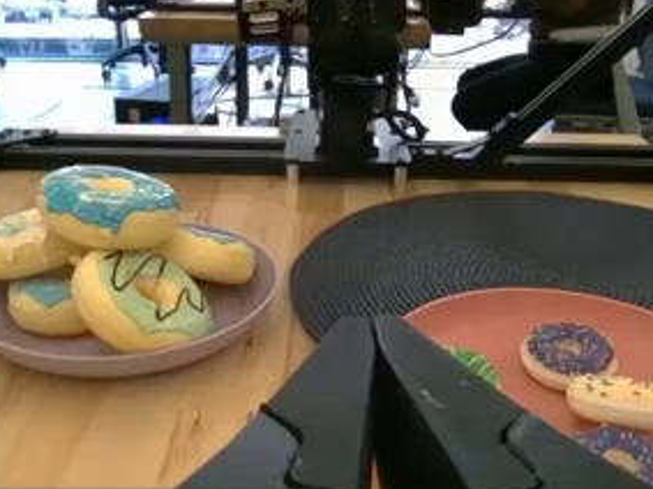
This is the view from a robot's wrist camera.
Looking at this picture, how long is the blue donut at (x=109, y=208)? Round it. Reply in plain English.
Approximately 3 inches.
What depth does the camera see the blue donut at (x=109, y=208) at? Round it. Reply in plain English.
Maybe 16 inches.
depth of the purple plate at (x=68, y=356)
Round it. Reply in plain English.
16 inches, roughly.
